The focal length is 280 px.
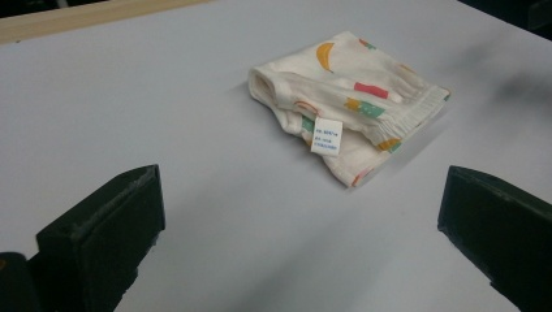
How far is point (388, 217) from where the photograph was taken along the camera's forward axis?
192 mm

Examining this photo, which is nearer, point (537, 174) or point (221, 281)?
point (221, 281)

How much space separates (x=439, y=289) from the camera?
0.17 m

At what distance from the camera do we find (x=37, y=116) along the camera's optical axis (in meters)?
0.21

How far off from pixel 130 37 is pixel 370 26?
0.963ft

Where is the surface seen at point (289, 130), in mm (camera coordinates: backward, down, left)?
(-220, -20, -11)

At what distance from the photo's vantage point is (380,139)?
0.21 metres

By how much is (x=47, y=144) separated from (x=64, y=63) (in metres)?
0.10

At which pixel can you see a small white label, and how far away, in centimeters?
(327, 137), 20.9 centimeters

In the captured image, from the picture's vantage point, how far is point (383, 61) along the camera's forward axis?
0.960 feet

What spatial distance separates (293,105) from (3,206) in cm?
19.4

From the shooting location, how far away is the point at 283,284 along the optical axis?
0.512 feet

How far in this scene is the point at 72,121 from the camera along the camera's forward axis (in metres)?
0.21

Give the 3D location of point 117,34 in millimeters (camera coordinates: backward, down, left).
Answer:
(-289, -126, 163)

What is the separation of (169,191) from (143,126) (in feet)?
0.21

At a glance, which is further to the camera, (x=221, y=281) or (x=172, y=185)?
(x=172, y=185)

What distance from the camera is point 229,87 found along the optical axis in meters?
0.26
